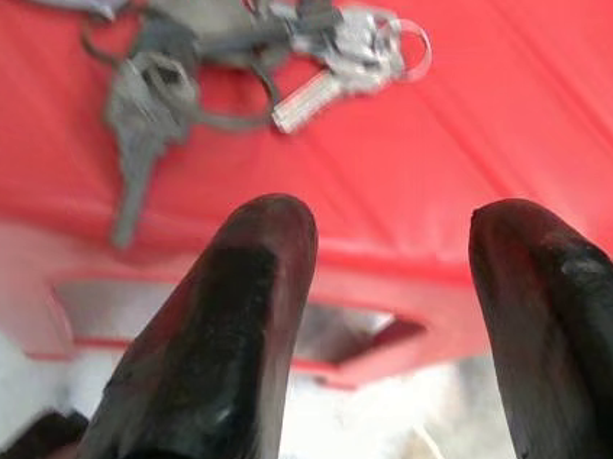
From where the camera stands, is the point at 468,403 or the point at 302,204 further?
the point at 468,403

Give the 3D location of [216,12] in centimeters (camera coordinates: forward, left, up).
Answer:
(17.0, 2.6, 6.5)

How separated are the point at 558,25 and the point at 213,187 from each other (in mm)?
145

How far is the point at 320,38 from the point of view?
0.577ft

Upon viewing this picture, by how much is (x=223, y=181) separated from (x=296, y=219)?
0.255ft

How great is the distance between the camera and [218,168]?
16.8 cm

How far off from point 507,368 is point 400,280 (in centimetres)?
9.6

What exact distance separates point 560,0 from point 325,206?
0.426 feet

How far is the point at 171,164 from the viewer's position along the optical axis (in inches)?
6.54

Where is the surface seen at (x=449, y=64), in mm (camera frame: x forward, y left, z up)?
(194, -49, 57)

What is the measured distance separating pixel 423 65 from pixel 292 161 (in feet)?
0.192

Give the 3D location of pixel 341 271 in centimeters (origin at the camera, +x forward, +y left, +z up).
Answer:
(17.4, -1.1, -1.2)

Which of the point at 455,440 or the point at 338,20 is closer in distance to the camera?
the point at 338,20

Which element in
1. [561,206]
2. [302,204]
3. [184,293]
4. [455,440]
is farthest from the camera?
[455,440]

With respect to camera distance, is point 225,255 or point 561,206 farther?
point 561,206

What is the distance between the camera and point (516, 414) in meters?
0.079

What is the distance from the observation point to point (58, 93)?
0.164 m

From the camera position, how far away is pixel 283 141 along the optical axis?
0.571ft

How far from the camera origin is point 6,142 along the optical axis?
160 millimetres

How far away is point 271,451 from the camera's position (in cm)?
6.9

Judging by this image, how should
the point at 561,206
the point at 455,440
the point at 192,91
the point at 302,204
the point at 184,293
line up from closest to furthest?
the point at 184,293 < the point at 302,204 < the point at 192,91 < the point at 561,206 < the point at 455,440

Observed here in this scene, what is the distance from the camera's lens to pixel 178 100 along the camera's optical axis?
15.7cm
